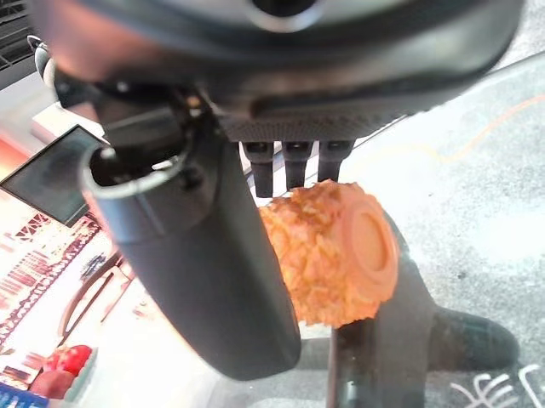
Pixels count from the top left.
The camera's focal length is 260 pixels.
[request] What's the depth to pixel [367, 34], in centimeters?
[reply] The camera is 4.1 cm from pixel [367, 34].
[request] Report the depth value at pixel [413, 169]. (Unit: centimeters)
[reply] Pixel [413, 169] sits about 22.7 cm away.
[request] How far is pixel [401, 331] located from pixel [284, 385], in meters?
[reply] Around 0.103 m, point to point.
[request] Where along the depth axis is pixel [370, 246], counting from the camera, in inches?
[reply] Close to 4.5 in.
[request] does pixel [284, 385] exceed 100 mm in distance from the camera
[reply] Yes
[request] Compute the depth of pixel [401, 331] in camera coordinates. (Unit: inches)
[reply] Close to 6.1 in.
